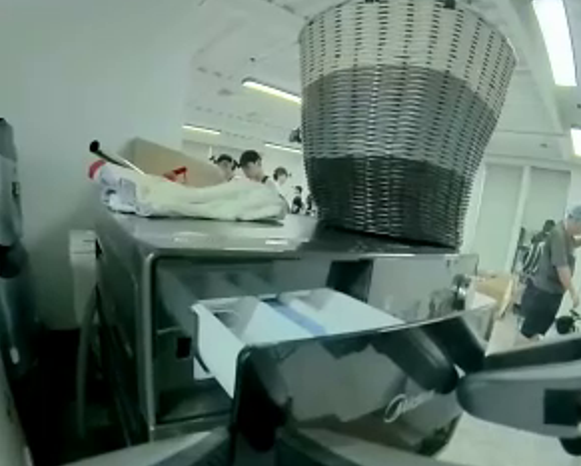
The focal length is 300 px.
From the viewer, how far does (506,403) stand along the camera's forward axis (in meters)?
0.136

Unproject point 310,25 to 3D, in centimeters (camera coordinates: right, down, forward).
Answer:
(4.7, -40.8, 55.0)

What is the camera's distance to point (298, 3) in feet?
7.886

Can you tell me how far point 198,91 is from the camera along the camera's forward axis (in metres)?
4.372

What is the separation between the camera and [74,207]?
1278mm

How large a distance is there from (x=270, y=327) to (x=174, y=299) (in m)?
0.077

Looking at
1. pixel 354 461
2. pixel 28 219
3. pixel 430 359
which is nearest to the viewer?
pixel 354 461

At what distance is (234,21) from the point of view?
269.2 centimetres

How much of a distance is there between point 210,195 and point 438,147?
38.6 cm

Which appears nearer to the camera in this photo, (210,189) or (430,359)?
(430,359)

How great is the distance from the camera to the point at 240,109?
492.0 cm

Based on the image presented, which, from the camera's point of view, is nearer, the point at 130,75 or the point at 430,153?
the point at 430,153

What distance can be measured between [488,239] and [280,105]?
3839mm

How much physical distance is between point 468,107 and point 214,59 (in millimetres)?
3899

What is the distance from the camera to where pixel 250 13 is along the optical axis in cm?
237.6

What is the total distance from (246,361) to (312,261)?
171 millimetres

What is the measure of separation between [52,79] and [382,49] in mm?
1427

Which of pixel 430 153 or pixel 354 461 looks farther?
pixel 430 153

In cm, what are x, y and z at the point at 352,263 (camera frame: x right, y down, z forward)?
(6.2, 2.9, 30.2)

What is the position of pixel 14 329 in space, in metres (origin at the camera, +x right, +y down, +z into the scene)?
(-0.877, 0.282, 0.695)

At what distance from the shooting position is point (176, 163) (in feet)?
5.034

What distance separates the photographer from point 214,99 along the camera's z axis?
4.619m

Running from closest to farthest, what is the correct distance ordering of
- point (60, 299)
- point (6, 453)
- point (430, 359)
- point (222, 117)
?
point (430, 359), point (6, 453), point (60, 299), point (222, 117)
